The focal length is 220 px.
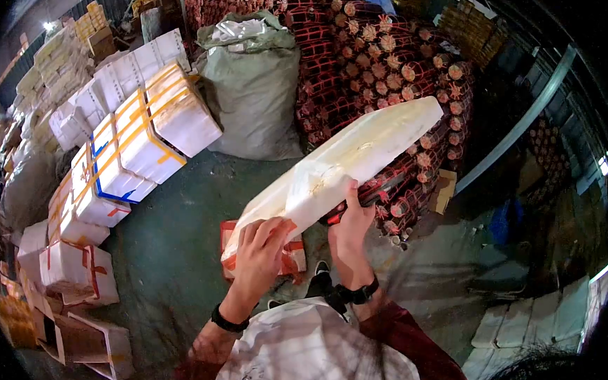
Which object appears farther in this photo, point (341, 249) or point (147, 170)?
point (147, 170)

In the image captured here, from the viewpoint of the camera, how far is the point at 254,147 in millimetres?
1591

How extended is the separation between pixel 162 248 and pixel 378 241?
5.806 ft

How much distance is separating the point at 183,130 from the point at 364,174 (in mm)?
1206

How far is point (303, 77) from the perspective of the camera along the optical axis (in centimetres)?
168.2

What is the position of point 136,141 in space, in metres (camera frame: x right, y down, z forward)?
(-1.017, -0.295, 0.996)

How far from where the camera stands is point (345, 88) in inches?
76.17

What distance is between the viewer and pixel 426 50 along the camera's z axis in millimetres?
1300

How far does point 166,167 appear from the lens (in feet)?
4.178

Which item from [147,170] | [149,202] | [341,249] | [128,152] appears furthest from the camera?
[149,202]

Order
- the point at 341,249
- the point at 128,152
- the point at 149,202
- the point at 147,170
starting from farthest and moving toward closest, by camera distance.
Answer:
the point at 149,202 > the point at 147,170 > the point at 128,152 > the point at 341,249

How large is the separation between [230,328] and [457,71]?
84.61 inches

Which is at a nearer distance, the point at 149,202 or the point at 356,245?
the point at 356,245

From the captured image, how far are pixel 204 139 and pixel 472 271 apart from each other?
2.524 meters

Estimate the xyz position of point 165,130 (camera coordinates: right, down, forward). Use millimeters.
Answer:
(-832, -357, 1060)

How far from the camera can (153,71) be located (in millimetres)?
1343

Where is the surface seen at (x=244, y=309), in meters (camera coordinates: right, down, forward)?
(-0.101, 0.207, 0.319)

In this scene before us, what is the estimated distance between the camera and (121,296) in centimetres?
113.2

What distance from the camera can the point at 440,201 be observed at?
1695 mm

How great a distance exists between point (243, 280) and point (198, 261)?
4.751ft

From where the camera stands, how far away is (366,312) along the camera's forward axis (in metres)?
0.355

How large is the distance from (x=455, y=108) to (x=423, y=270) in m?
1.390

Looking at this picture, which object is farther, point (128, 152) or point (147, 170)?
point (147, 170)
